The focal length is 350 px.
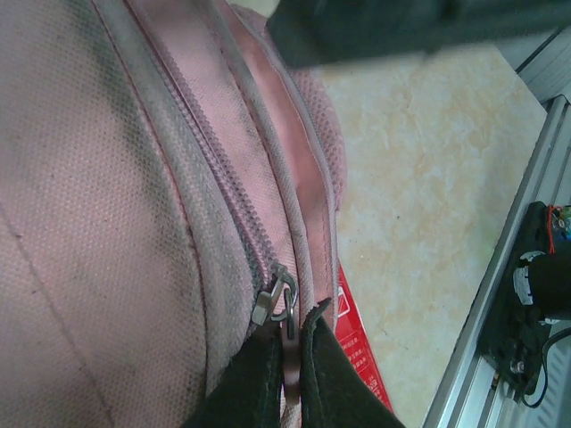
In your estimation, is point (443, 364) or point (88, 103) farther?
point (443, 364)

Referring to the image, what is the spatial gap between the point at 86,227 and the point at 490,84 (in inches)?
18.90

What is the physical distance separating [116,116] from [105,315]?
49mm

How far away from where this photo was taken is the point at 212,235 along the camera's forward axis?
86 mm

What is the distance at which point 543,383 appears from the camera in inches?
12.69

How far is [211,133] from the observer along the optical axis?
9.5 centimetres

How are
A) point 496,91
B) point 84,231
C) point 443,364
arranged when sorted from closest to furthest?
point 84,231
point 443,364
point 496,91

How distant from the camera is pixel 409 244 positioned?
0.969 feet

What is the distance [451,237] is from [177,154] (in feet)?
0.987

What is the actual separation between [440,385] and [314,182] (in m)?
0.249

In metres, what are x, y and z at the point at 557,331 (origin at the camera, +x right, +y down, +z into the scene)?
(0.272, 0.116, 0.343)

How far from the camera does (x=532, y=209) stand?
15.11 inches

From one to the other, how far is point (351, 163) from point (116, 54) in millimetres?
221

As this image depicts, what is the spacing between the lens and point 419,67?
36.2 centimetres

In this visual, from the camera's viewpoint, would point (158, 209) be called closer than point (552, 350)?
Yes

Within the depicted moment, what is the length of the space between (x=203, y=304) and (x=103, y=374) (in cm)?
2.9

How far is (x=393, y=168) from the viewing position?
12.09 inches

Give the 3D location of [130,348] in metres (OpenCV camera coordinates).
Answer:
(-0.036, 0.032, 0.083)

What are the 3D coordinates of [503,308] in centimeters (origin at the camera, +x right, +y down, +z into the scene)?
(20.2, 8.6, 31.8)

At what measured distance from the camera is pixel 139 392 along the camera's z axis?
8.2 centimetres

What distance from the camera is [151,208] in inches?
3.36

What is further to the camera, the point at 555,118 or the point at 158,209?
the point at 555,118

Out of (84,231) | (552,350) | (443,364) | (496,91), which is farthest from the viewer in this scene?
(496,91)
